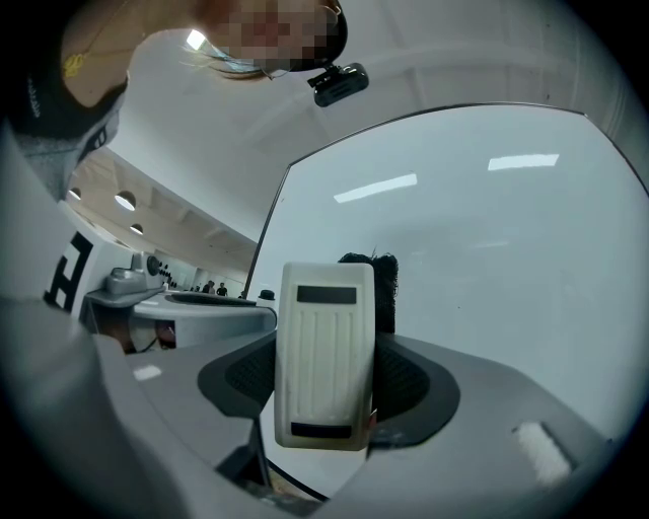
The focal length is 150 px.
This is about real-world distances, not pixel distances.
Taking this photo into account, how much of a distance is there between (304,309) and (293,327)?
0.037 feet

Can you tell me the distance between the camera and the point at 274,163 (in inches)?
93.59

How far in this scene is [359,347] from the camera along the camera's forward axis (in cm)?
7.4

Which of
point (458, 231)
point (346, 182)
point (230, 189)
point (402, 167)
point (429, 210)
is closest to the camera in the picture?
point (458, 231)

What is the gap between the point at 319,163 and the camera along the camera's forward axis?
461 mm

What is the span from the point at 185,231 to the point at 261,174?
289.5cm

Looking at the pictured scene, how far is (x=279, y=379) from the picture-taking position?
6.9 cm

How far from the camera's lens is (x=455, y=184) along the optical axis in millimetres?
200

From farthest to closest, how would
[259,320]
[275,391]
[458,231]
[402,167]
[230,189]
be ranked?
[230,189] → [402,167] → [458,231] → [259,320] → [275,391]

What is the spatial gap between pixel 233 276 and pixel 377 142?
542.5 cm

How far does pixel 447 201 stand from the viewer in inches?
7.90

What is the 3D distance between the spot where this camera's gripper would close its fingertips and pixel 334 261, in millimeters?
177

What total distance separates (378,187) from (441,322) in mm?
265

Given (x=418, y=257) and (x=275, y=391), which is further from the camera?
(x=418, y=257)

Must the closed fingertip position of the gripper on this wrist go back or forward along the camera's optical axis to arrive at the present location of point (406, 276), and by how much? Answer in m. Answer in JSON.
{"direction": "forward", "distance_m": 0.094}

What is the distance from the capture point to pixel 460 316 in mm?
142

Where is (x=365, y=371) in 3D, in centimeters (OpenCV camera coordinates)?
(2.1, 6.2, 7.0)

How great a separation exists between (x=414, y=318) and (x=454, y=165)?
0.283 m

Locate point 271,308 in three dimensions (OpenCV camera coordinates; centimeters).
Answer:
(-4.7, 4.4, 12.4)

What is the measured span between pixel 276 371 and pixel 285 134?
8.939 feet

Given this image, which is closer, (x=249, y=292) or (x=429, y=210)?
(x=429, y=210)

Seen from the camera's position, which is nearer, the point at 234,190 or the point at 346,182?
the point at 346,182

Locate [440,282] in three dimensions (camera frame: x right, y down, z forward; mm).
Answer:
(149, 33, 171)

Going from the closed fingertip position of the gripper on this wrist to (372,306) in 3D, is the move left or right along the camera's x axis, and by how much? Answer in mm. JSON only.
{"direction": "right", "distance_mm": 33}

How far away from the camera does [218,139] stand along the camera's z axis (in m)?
1.635

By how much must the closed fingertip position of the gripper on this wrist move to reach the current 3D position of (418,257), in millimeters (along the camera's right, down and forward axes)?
(138, -52, 93)

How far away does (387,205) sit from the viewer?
26.0 centimetres
